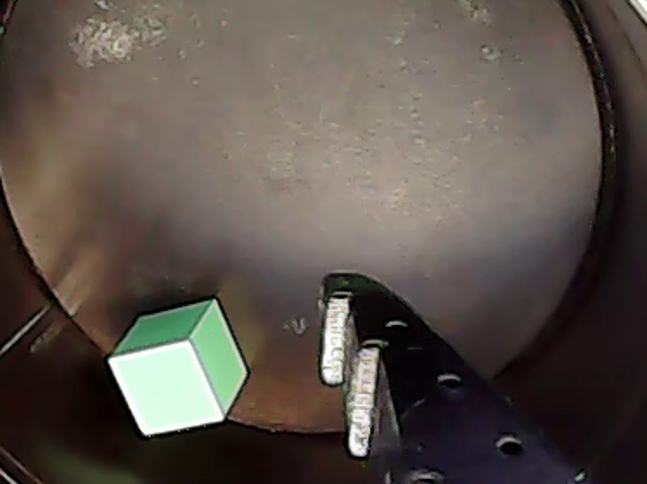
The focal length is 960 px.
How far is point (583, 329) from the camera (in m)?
0.214
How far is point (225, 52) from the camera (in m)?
0.238
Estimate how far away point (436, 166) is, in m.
0.229
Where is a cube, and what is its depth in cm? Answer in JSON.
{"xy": [179, 369], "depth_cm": 24.3}
